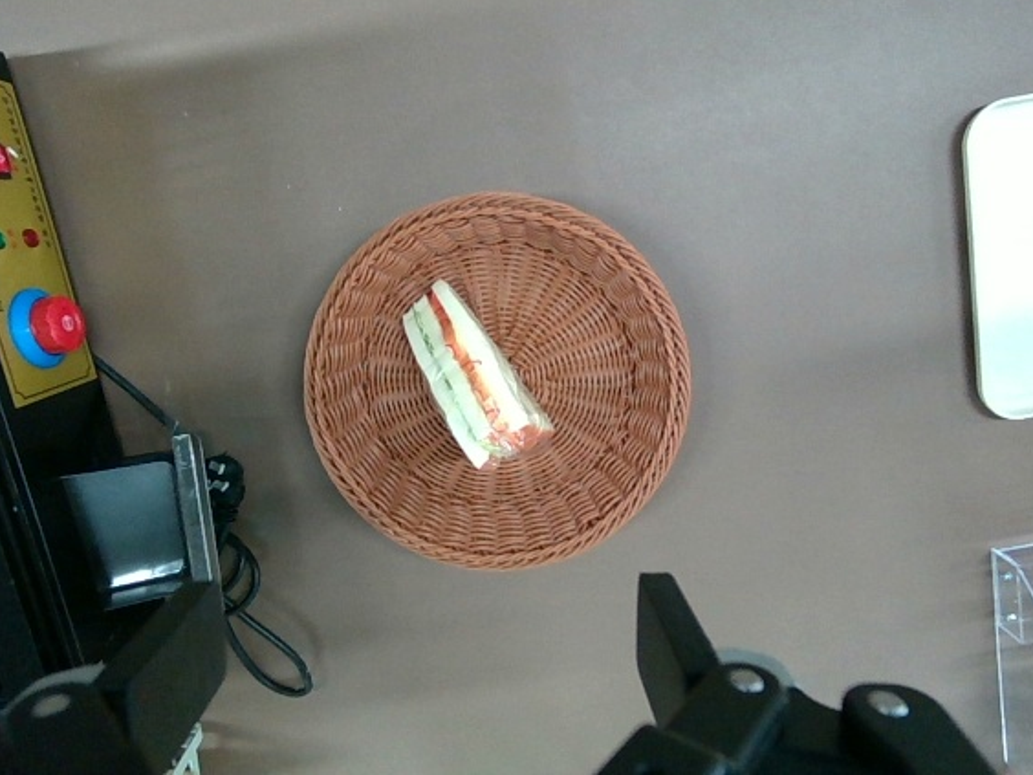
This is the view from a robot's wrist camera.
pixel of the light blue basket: Light blue basket not found
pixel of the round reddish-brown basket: (599, 447)
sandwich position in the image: (473, 376)
